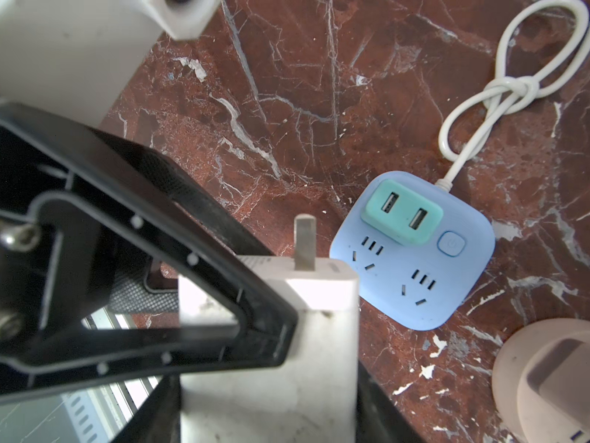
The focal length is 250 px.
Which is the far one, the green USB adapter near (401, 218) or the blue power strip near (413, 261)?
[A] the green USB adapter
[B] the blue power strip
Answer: [B]
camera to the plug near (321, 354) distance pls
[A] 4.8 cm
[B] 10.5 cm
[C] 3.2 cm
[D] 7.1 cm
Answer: [D]
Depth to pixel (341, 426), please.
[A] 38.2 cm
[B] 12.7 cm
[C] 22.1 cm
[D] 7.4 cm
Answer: [D]
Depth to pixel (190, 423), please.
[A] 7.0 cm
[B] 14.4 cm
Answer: [A]
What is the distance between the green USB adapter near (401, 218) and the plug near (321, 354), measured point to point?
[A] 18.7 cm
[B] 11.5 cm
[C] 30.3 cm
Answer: [B]
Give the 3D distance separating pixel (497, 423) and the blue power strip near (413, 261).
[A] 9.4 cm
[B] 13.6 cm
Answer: [B]
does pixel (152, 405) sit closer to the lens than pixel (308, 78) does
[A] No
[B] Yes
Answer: [B]
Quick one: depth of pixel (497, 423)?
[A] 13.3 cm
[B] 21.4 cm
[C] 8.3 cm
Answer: [B]
